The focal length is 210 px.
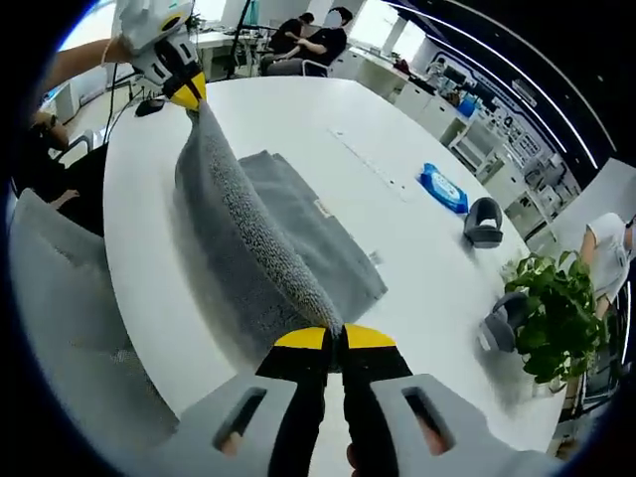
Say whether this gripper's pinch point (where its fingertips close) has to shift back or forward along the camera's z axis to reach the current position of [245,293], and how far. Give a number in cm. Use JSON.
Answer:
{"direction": "forward", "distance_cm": 10.8}

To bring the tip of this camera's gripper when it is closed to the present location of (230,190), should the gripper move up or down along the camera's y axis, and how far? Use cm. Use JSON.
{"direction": "up", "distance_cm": 9.0}

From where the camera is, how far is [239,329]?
221 millimetres

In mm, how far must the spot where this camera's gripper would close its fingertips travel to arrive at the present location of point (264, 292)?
137

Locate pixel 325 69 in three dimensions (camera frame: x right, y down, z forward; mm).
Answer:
(-33, -1660, 1660)

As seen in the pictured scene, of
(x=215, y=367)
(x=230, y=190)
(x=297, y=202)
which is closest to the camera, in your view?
(x=230, y=190)

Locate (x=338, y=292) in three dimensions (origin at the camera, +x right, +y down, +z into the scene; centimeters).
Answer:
(1.4, 8.5, 29.2)

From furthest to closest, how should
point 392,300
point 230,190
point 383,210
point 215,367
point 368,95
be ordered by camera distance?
point 368,95 > point 383,210 > point 392,300 > point 215,367 > point 230,190

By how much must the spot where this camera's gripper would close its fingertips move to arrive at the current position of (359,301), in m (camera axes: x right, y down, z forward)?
(0.033, 0.045, 0.166)

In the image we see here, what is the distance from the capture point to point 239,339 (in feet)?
0.703

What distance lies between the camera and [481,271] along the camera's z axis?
43.7 centimetres

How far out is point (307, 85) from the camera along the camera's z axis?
705 millimetres

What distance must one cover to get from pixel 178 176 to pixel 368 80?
344.3 centimetres

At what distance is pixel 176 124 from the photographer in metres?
0.369

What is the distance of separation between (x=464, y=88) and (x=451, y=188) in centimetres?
575.9

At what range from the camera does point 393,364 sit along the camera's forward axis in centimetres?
6.8

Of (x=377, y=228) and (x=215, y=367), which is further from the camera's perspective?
(x=377, y=228)

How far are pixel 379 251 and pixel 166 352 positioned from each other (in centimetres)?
36.1

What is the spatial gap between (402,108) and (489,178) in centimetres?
142.1

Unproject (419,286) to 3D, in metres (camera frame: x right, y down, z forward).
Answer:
(0.164, 0.097, 0.345)

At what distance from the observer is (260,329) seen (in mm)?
225

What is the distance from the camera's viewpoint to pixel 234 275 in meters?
0.243

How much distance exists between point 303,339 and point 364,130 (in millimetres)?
644

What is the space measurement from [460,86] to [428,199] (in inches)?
231.39

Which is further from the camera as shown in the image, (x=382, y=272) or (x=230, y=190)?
(x=382, y=272)

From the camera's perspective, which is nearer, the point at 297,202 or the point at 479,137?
the point at 297,202

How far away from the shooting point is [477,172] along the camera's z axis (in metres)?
1.955
